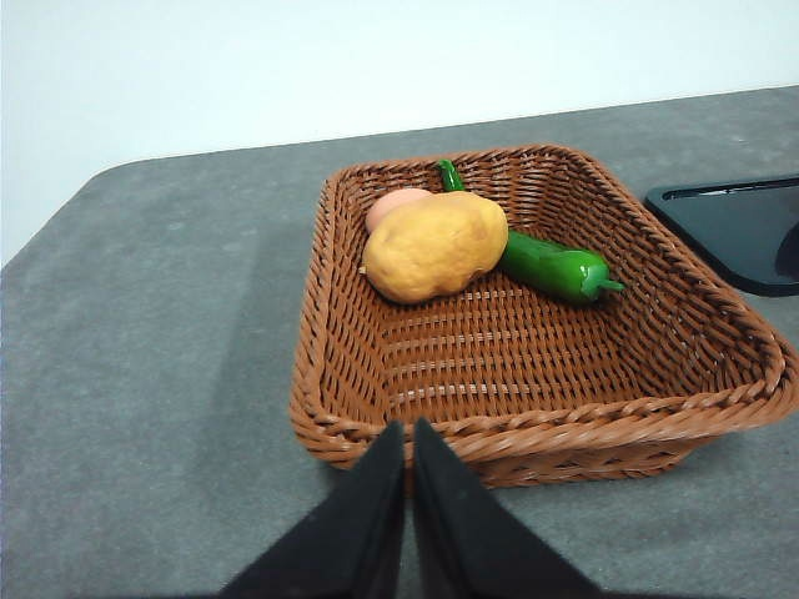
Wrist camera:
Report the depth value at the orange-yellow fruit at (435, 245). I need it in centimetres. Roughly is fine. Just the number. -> 33
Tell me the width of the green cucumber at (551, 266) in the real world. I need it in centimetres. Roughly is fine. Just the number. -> 3
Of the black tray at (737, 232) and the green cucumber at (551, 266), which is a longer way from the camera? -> black tray
